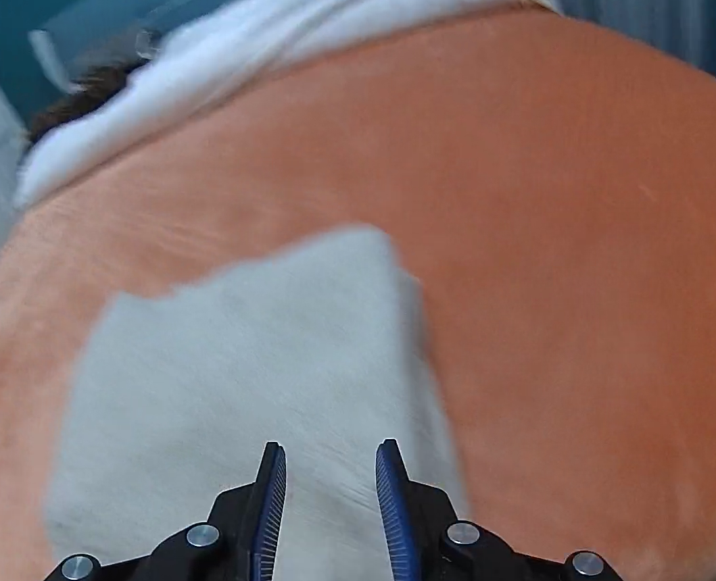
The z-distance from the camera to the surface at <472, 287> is 30.9 cm.
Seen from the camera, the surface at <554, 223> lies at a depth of 33.6 cm.
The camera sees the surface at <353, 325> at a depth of 22.4 cm.
